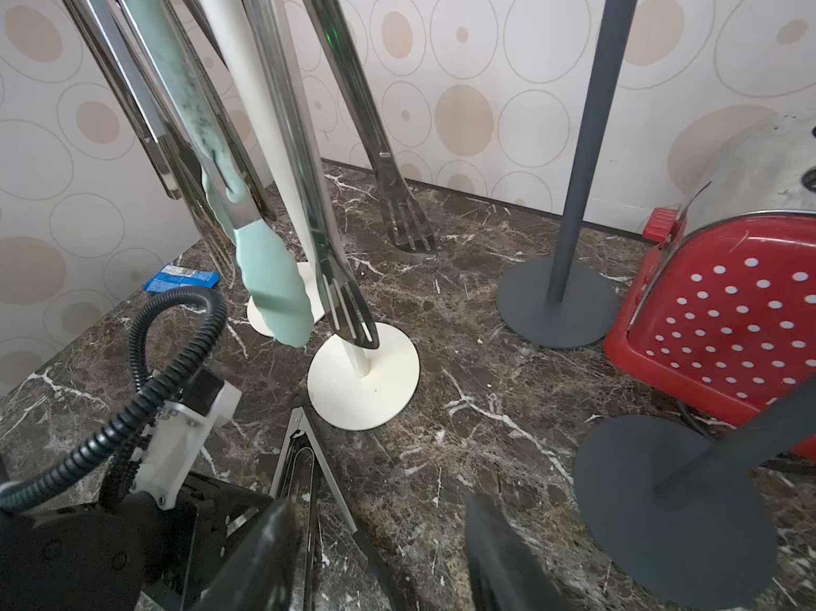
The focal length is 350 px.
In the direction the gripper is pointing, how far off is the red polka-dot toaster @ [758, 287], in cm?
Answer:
16 cm.
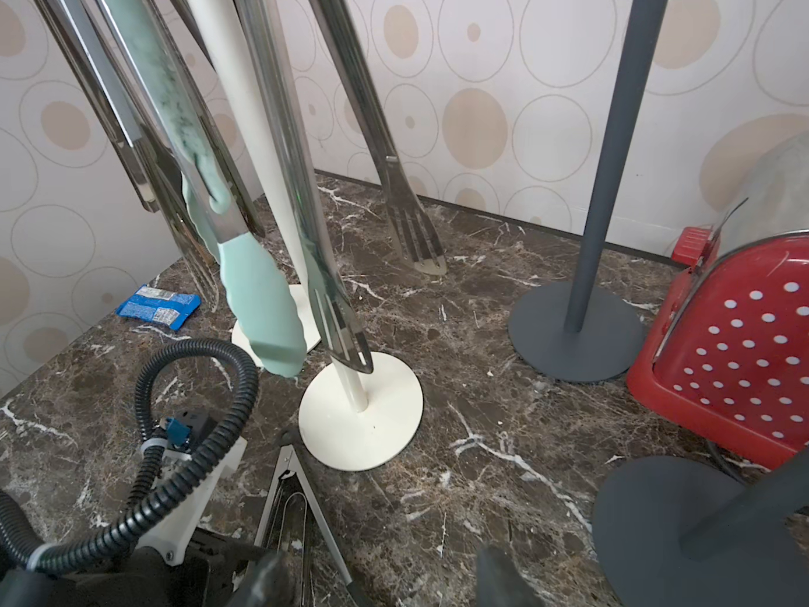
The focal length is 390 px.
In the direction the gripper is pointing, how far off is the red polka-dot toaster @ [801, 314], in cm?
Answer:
16 cm.
